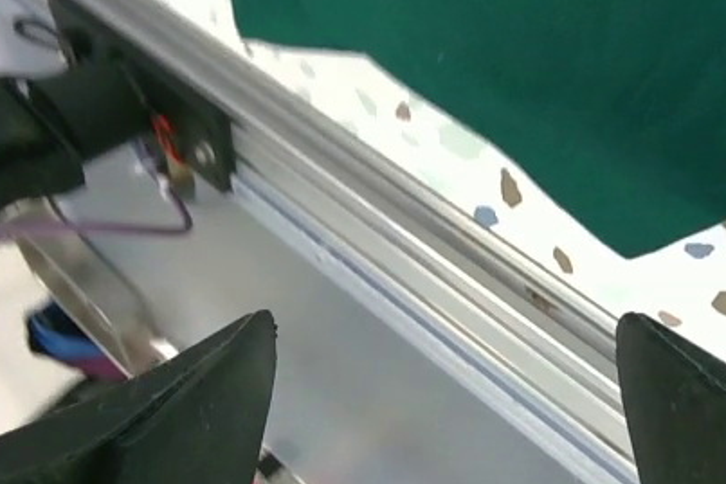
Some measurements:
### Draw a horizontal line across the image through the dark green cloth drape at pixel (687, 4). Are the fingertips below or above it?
below

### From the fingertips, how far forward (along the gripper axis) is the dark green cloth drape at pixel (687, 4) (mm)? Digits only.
37

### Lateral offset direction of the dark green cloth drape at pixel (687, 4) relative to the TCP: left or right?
right

